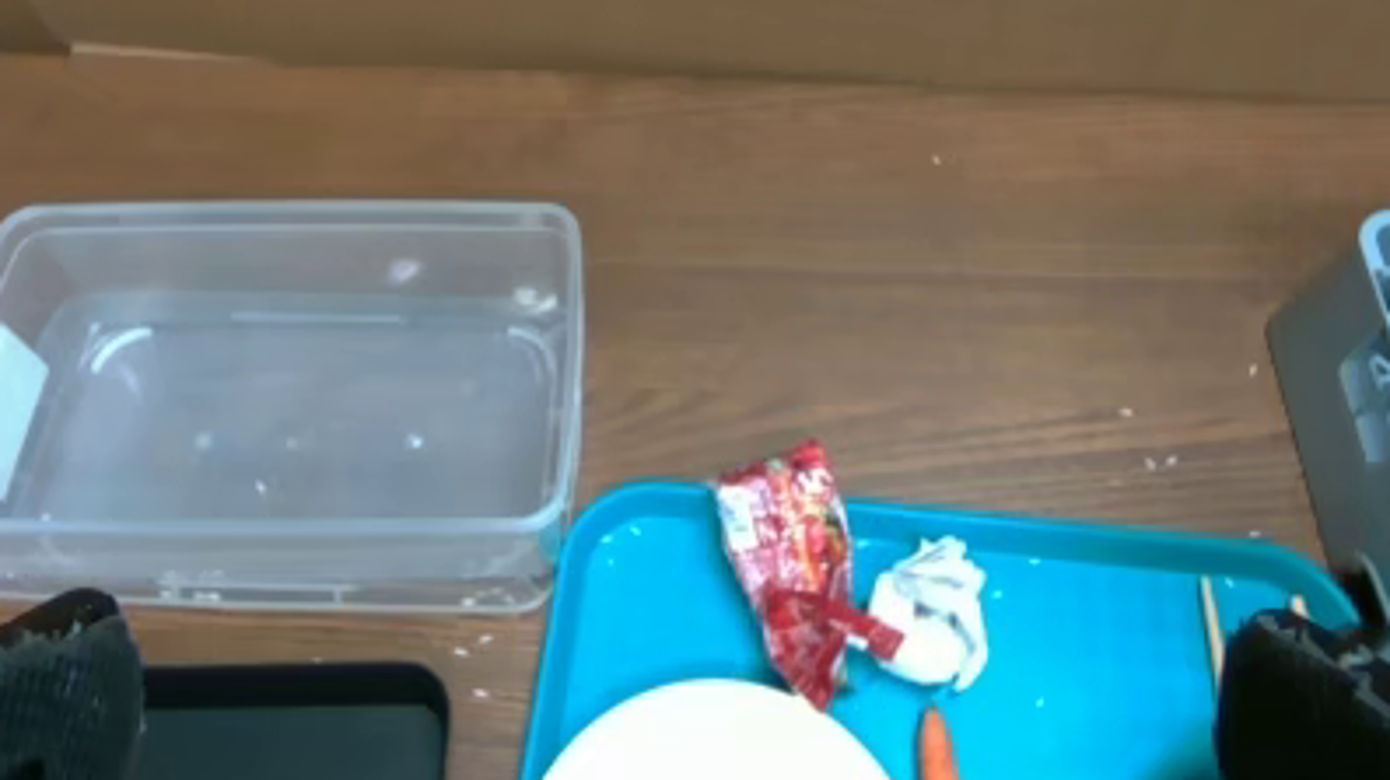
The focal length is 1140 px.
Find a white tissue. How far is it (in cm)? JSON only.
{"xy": [926, 599], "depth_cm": 55.8}
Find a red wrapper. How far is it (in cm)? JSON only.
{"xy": [786, 526], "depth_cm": 58.8}
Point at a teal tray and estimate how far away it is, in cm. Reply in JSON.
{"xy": [1087, 711], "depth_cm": 56.0}
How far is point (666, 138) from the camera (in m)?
0.784
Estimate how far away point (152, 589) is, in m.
0.587
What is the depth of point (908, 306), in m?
0.703
